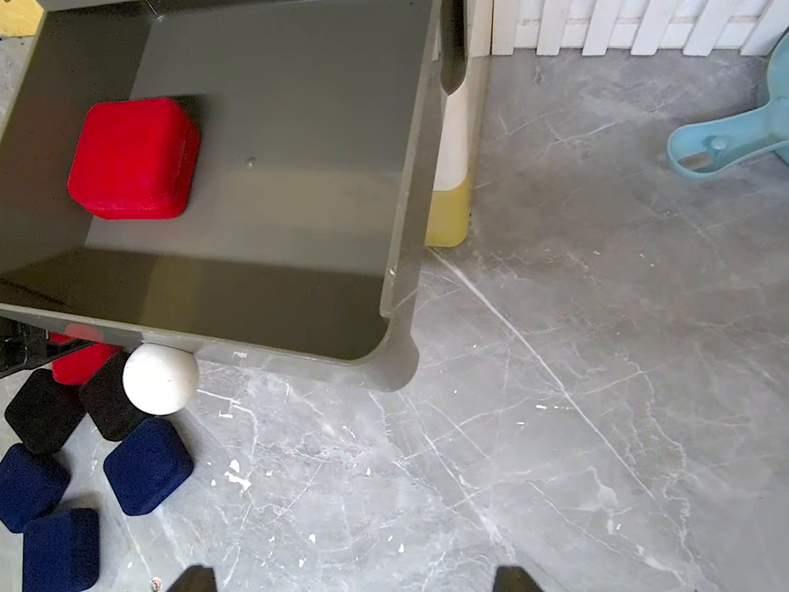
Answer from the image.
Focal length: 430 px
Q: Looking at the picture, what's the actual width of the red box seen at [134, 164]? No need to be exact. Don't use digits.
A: Six centimetres.
